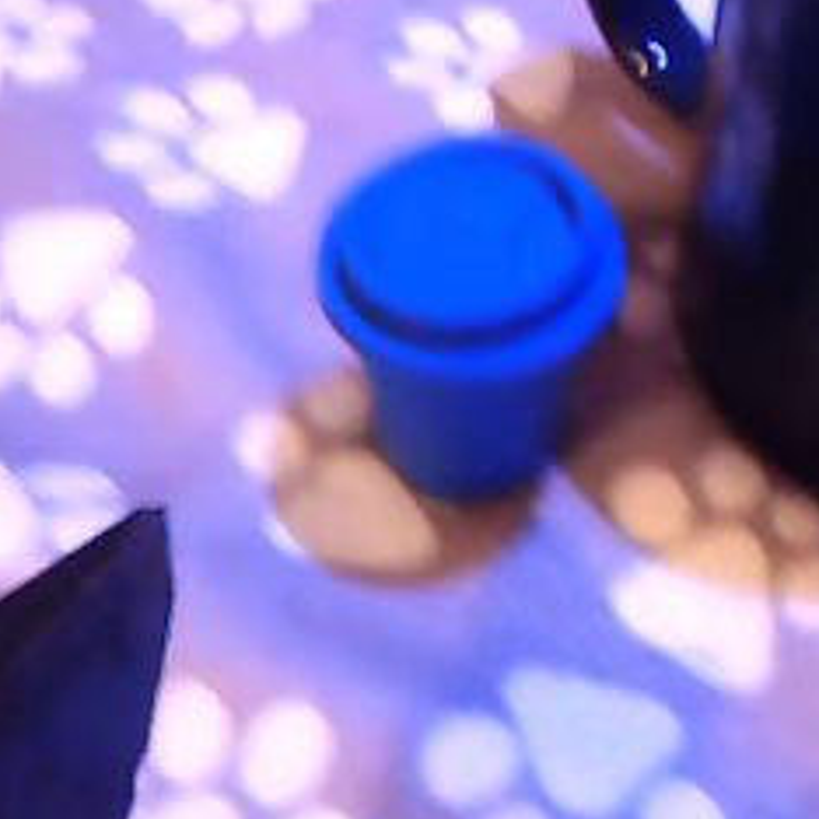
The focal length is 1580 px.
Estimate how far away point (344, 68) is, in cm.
26.5
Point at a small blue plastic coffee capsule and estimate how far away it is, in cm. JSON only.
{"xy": [470, 257], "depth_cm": 18.2}
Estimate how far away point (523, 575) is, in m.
0.196
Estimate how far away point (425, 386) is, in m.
0.179
